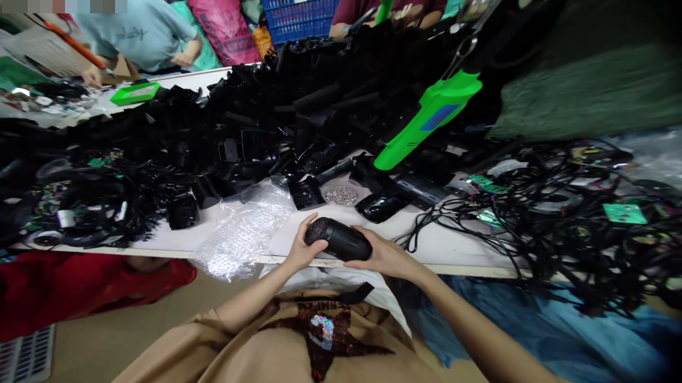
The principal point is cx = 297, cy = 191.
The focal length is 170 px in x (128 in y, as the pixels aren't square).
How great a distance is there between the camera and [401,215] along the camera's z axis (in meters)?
0.399

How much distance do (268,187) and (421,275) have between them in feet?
1.174

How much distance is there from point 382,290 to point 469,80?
546 millimetres

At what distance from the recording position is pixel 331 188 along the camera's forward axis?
1.447 feet

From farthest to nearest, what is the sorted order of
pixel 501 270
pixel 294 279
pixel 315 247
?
pixel 294 279 → pixel 501 270 → pixel 315 247

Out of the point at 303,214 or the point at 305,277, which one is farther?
the point at 305,277

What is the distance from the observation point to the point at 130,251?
0.454 m

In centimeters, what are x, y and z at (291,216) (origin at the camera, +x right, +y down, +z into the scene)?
(-1.6, 8.6, 42.7)

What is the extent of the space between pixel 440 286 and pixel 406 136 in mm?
286

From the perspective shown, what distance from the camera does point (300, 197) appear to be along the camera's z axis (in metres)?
0.448

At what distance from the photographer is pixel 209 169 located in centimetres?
55.0

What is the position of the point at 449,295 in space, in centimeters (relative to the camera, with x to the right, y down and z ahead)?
(21.6, 19.6, 24.0)

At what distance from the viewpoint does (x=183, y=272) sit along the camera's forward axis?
100.3 cm

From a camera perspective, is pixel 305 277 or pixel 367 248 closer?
pixel 367 248

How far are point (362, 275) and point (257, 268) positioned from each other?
286mm

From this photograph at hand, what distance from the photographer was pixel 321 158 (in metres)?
0.461

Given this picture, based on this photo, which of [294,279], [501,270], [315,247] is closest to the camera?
[315,247]

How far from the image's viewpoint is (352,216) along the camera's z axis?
1.342 ft

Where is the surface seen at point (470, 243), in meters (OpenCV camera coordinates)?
(0.365, 0.145, 0.355)

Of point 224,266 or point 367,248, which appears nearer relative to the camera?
point 367,248

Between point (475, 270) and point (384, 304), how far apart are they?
220mm

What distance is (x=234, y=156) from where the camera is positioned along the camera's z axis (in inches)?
17.86

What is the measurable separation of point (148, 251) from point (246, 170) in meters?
0.382
